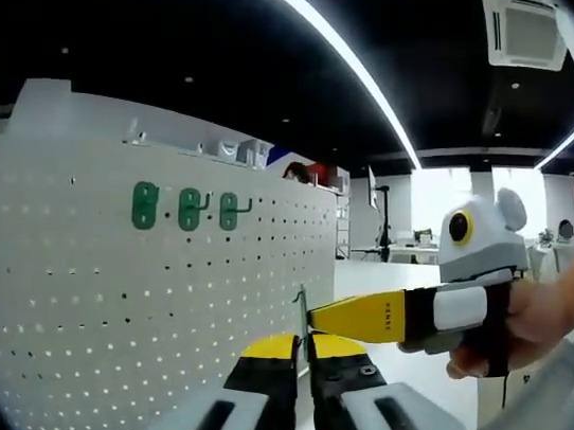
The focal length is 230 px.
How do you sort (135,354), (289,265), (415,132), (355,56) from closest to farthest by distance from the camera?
(135,354) < (289,265) < (355,56) < (415,132)

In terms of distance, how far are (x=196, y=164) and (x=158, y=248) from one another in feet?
0.320

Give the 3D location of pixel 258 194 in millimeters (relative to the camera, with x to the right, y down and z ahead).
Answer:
(-38, -28, 301)

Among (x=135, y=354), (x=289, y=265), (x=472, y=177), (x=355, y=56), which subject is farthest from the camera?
(x=472, y=177)

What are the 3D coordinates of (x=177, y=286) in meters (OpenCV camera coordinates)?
(-0.116, 0.073, 0.206)

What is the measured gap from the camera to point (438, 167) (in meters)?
4.445

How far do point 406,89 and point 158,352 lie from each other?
11.471ft

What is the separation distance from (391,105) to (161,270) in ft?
10.077

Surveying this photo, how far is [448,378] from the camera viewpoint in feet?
0.869

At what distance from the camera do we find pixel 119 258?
0.160 m

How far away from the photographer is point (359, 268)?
1.600 metres

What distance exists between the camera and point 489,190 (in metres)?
3.675

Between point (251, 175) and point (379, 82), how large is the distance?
9.998 feet

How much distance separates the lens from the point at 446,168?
4.325 metres

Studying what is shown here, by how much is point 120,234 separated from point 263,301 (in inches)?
8.28

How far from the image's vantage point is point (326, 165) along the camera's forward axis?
469.9 cm

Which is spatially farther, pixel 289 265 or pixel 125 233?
pixel 289 265

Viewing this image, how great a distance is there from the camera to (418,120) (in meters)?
3.164

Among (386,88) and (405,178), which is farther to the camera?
(405,178)

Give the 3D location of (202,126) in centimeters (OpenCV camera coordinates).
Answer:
(-116.4, -122.4, 277.0)

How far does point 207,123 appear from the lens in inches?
111.72

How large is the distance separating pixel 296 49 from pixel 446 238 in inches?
101.64

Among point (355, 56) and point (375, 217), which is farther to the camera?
point (375, 217)
